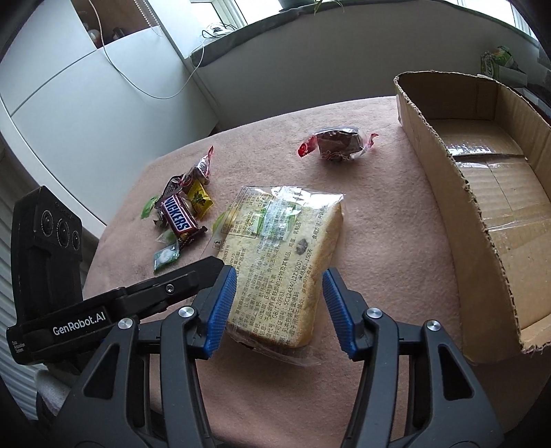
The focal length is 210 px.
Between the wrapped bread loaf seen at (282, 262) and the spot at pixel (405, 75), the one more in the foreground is the wrapped bread loaf seen at (282, 262).
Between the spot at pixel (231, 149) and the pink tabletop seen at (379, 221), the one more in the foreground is the pink tabletop seen at (379, 221).
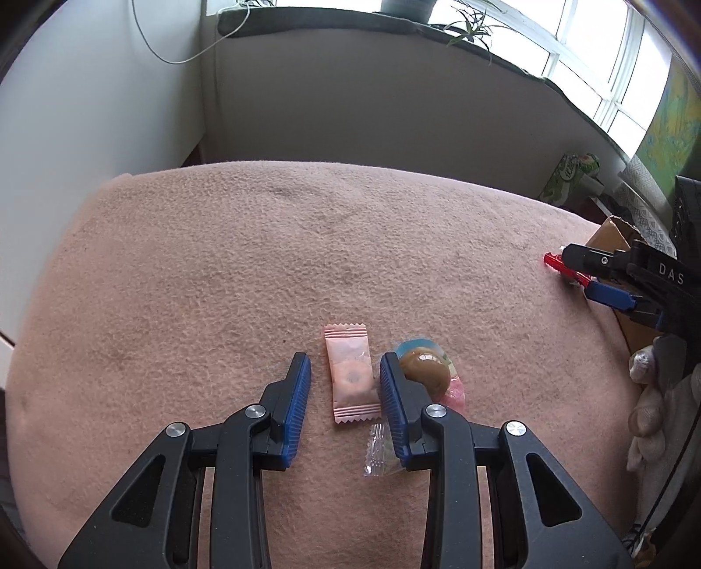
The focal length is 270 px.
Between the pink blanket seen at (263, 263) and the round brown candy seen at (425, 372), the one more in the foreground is the round brown candy.
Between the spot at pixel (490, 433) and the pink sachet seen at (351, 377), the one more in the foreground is the spot at pixel (490, 433).
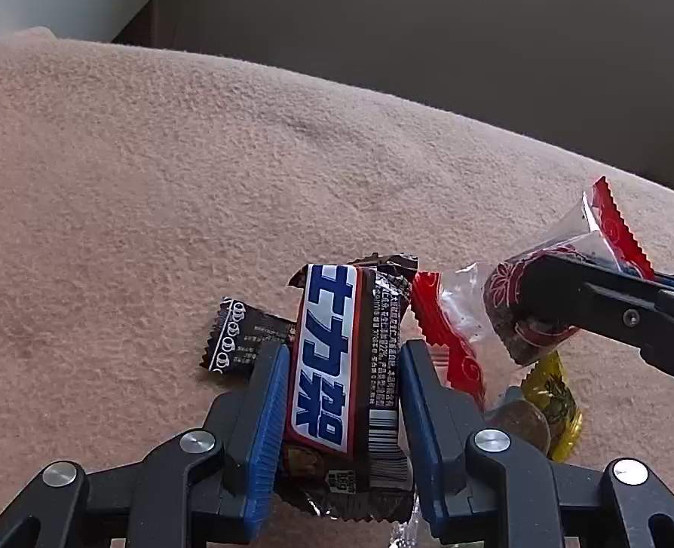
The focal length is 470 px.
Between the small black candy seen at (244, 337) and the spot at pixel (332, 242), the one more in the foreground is the small black candy seen at (244, 337).
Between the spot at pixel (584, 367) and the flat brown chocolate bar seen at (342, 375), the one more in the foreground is the flat brown chocolate bar seen at (342, 375).
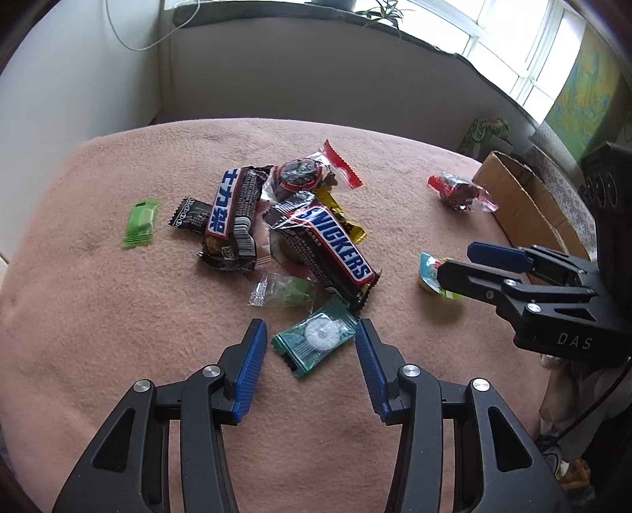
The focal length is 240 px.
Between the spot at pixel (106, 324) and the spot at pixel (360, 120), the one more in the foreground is the spot at pixel (106, 324).
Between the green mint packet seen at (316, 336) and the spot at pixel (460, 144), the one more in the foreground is the green mint packet seen at (316, 336).
